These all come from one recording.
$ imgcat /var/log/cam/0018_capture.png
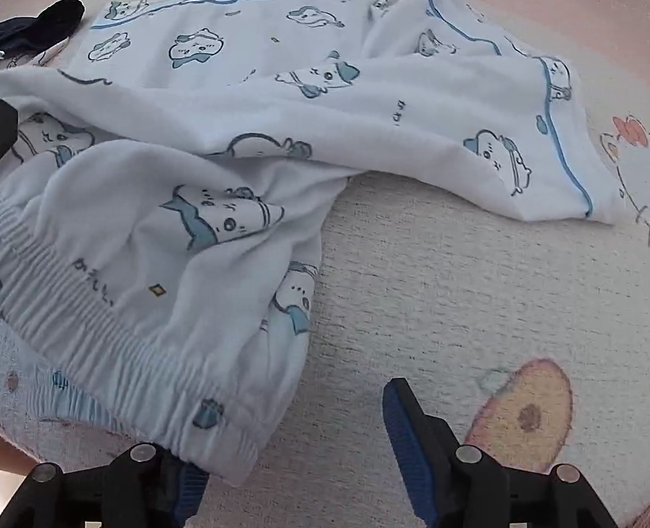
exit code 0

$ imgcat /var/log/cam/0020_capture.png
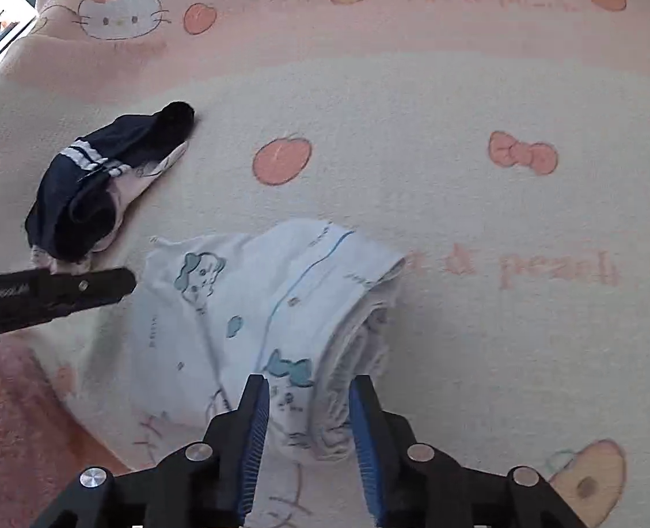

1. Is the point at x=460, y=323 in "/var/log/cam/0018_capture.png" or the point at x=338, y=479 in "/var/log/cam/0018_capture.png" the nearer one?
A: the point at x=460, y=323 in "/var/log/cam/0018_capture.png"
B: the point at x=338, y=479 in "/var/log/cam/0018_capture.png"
B
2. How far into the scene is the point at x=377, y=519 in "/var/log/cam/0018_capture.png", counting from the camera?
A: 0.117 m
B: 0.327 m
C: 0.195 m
A
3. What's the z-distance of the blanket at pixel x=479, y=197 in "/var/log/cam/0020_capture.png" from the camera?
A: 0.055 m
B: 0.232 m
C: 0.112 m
B
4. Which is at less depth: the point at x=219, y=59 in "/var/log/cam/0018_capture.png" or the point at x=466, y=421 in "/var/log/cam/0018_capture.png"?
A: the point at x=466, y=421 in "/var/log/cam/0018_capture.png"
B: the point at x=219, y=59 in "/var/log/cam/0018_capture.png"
A
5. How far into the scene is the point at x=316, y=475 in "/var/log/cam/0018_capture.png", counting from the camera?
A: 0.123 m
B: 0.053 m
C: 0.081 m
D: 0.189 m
A
